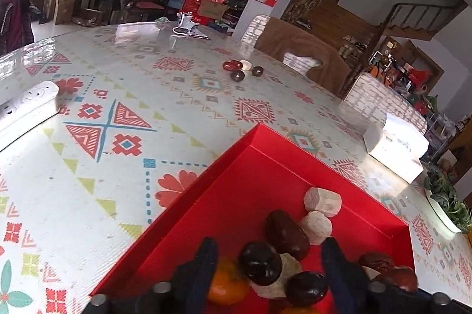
<question>The dark round fruit at (x=259, y=259) width? Report lengths in meters. Just the number.</question>
<answer>0.024</answer>
<question>Q: distance between the red tray at (x=265, y=174) and the dark round fruit at (x=259, y=259)? Report lengths in meters. Just the number.</question>
<answer>0.133</answer>
<question>Who's farther from the camera here, the red tray at (x=265, y=174) or the dark round fruit at (x=259, y=259)?</question>
<answer>red tray</answer>
